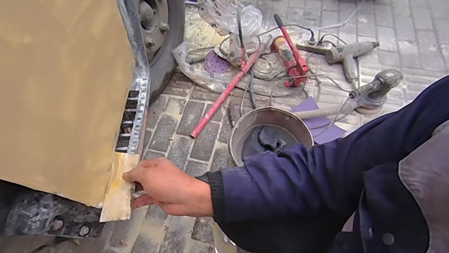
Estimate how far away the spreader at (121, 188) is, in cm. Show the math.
Edge pixels: (125, 153), (114, 221)
Physical size ≈ 12.9 cm
Apparent size = √((125 - 114)² + (221 - 153)²) = 69 px
Focal length ≈ 220 px
Depth = focal length × physical size / apparent size = 220 × 12.9 / 69 = 41.1 cm
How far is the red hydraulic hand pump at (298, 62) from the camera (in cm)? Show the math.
Edge pixels: (274, 14), (299, 86)
Physical size ≈ 38.7 cm
Apparent size = √((299 - 274)² + (86 - 14)²) = 76 px
Depth = focal length × physical size / apparent size = 220 × 38.7 / 76 = 112.0 cm
